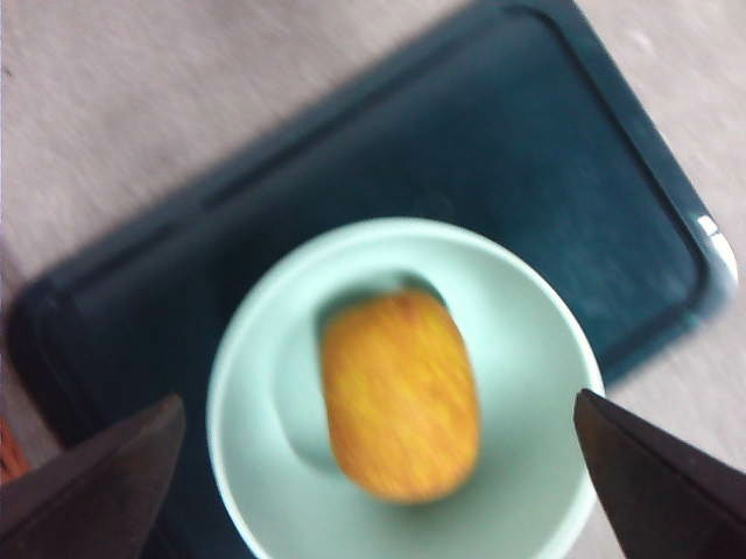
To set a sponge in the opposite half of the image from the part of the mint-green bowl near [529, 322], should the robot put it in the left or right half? left
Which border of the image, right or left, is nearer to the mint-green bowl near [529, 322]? right
